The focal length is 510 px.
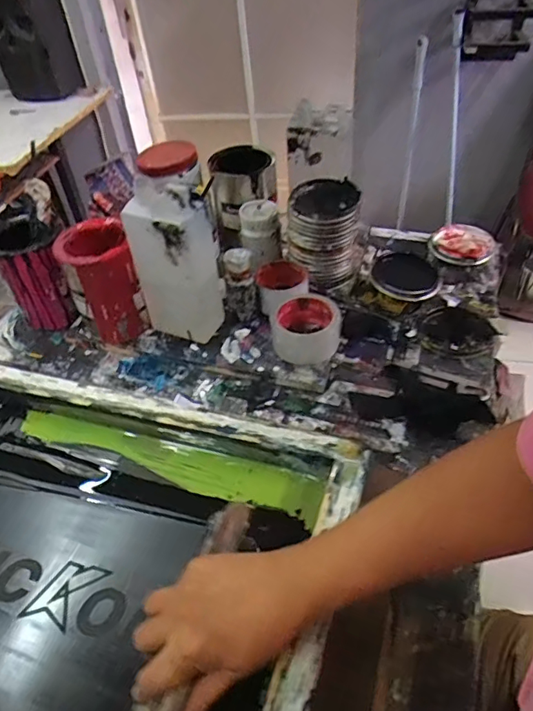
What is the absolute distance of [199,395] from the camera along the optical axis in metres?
0.680

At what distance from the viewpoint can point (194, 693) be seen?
14.52 inches

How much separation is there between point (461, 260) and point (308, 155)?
30.4cm

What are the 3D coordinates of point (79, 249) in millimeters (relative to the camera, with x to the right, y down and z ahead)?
(-251, -142, 677)

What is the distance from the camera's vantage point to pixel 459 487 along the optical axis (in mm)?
390

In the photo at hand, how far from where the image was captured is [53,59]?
72.02 inches

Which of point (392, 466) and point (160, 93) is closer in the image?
point (392, 466)

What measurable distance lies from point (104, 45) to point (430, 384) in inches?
77.23

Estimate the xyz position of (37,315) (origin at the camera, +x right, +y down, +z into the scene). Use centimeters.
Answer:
(-35.0, -6.2, 77.4)

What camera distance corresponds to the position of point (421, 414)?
62.4 centimetres

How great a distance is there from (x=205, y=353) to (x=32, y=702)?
16.76 inches

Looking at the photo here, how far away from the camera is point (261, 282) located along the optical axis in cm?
73.1

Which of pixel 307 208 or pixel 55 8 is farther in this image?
pixel 55 8

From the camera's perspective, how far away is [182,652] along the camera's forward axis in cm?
36.0

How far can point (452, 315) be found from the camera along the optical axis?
0.752 metres

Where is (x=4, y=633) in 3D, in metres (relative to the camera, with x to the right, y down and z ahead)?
(-0.250, 0.265, 0.482)

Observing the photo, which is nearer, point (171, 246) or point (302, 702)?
point (302, 702)

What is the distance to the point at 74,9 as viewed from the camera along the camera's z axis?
5.897 ft

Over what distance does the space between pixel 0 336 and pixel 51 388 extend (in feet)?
0.709

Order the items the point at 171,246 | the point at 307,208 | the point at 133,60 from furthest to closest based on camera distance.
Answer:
the point at 133,60 → the point at 307,208 → the point at 171,246

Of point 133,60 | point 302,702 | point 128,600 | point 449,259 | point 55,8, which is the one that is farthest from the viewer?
point 133,60

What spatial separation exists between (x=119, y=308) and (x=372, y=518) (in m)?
0.462

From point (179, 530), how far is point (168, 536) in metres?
0.013
